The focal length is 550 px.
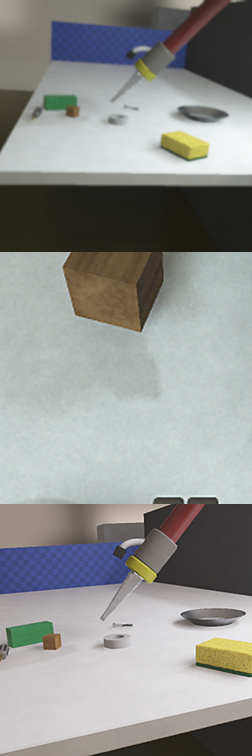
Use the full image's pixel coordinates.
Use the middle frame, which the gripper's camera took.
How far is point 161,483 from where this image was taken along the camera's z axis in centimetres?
19.3

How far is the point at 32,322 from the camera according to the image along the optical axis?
0.235m

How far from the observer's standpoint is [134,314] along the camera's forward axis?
8.62 inches

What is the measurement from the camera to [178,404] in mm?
209

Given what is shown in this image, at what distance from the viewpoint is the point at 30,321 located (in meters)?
0.236
